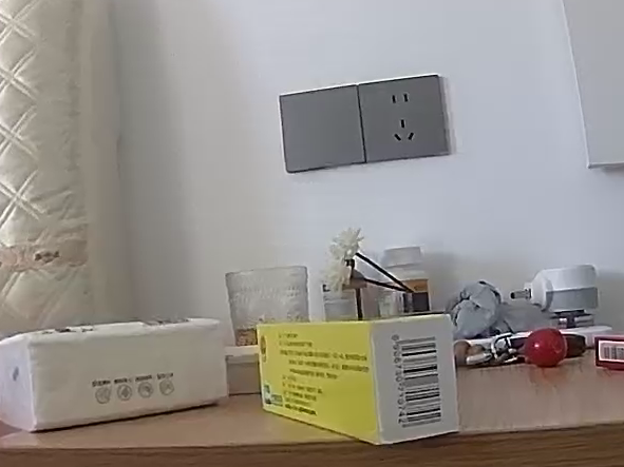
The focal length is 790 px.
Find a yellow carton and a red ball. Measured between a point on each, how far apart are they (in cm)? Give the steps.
Yellow carton: at (354, 374), depth ≈ 34.7 cm
Red ball: at (544, 344), depth ≈ 55.6 cm
Gap in the image plane ≈ 15.9 cm
Depth gap = 55.6 - 34.7 = 20.9 cm
Distance = √(gap in the image plane² + depth gap²) = √(15.9² + 20.9²) = 26.3 cm
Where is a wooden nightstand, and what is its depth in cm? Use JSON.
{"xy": [591, 428], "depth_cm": 32.5}
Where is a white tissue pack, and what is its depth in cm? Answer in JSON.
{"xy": [111, 369], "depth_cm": 47.7}
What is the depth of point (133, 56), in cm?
87.4
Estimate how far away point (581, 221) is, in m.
0.760
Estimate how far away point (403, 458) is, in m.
0.348
